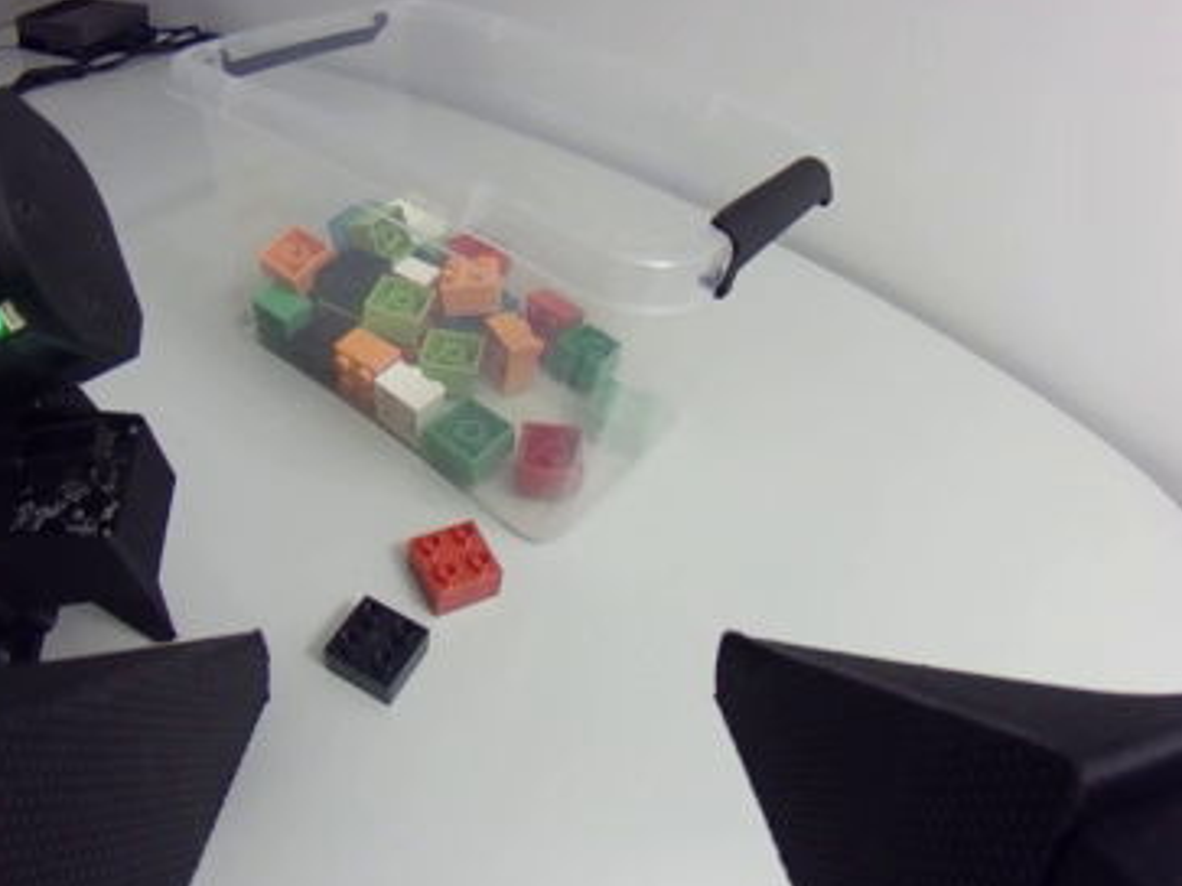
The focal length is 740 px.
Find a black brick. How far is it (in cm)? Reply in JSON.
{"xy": [376, 646], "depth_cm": 28.9}
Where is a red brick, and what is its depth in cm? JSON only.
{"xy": [450, 568], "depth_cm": 31.5}
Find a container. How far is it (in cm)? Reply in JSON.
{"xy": [464, 60], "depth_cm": 40.2}
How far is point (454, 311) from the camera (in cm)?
28.4
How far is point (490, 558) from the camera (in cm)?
31.8
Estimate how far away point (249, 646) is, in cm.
9.3
